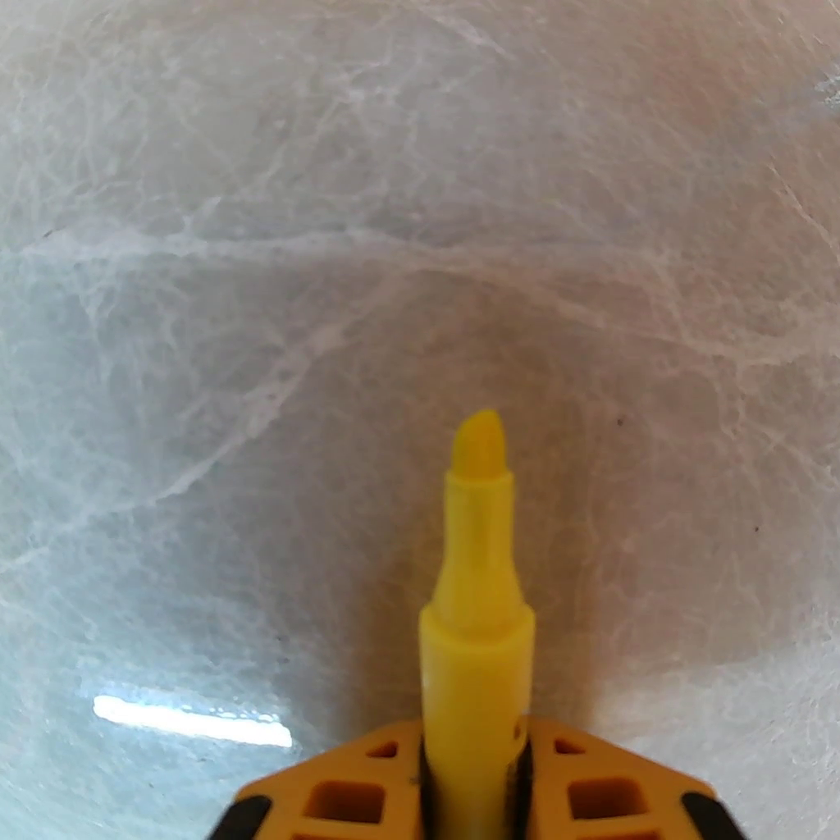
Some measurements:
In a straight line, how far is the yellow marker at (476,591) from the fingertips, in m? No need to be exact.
0.04 m
